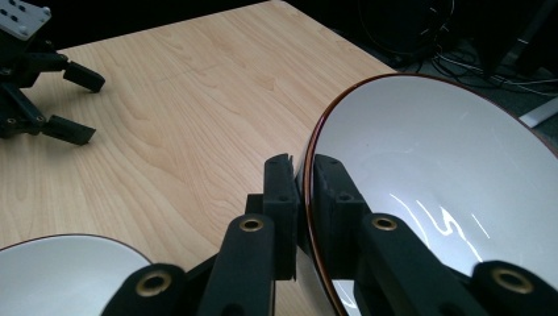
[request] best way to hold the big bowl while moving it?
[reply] pinch the rim firmly, move slowly
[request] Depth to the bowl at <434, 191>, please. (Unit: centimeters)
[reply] 18.1 centimeters
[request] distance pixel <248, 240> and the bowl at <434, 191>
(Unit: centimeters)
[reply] 15.8 centimeters
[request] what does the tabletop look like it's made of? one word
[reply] wood
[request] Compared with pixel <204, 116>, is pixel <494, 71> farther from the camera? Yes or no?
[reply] Yes
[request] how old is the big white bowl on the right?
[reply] can't tell from the photo
